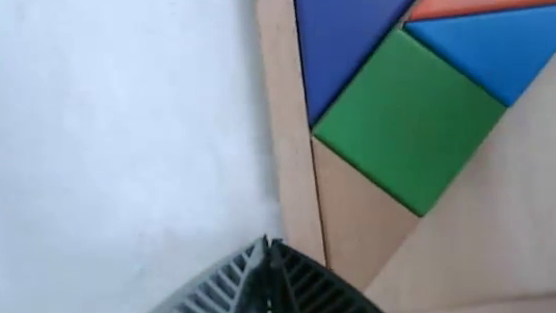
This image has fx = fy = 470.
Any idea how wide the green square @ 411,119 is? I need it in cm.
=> 3.7 centimeters wide.
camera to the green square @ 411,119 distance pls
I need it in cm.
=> It's about 12.5 centimeters away.
